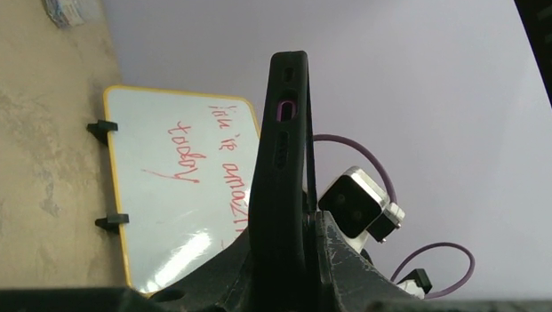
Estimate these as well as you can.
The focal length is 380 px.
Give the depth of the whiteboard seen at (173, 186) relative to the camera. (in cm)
Approx. 63.2 cm
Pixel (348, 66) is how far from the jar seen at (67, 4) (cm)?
Approx. 53.9 cm
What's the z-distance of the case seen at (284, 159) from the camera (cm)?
Approx. 9.6 cm
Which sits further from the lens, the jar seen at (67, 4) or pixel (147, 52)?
Pixel (147, 52)
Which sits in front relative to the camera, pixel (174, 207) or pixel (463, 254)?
Pixel (174, 207)
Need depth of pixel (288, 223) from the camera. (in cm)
Approx. 8.8 cm
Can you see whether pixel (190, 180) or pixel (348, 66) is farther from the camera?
Pixel (348, 66)
